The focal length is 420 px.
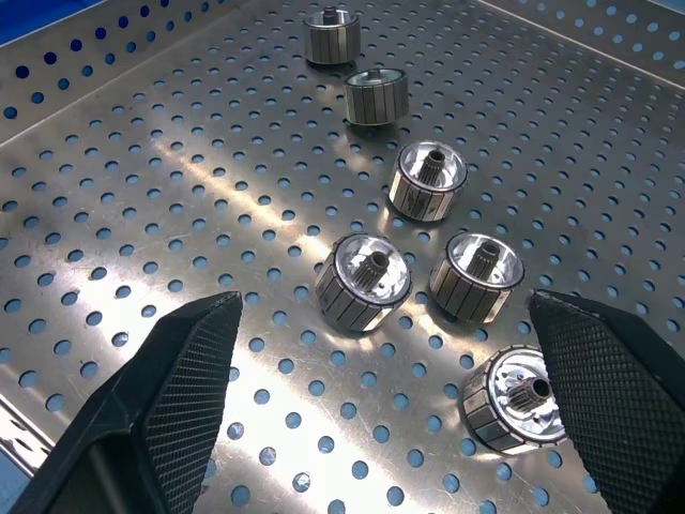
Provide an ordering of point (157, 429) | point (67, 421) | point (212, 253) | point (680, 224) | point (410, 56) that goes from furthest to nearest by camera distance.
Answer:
1. point (410, 56)
2. point (680, 224)
3. point (212, 253)
4. point (67, 421)
5. point (157, 429)

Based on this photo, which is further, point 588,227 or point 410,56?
point 410,56

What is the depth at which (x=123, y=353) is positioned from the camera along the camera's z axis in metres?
0.183

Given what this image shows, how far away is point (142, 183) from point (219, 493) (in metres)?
0.161

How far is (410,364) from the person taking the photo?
194 millimetres

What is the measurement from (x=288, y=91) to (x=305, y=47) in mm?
45

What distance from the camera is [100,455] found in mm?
55

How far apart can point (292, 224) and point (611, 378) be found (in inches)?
6.92

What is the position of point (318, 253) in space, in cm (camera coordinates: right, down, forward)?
(-0.9, -0.1, 22.1)

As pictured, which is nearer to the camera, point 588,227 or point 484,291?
point 484,291

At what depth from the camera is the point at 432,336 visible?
0.668 feet

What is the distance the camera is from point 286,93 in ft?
0.939

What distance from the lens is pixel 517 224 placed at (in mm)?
248

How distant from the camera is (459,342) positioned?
20.3cm

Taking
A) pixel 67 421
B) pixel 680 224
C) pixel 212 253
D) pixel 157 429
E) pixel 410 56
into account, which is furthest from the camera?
pixel 410 56

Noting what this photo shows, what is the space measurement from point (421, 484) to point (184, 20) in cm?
32.0

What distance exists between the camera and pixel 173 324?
0.077 m

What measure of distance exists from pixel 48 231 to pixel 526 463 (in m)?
0.246

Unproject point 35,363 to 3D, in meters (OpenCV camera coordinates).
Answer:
(-0.126, 0.046, 0.176)

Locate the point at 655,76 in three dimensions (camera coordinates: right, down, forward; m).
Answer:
(0.266, -0.148, 0.349)

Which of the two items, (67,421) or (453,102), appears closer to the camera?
(67,421)

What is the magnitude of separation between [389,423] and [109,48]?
26.8 cm

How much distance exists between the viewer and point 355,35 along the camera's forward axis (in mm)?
298
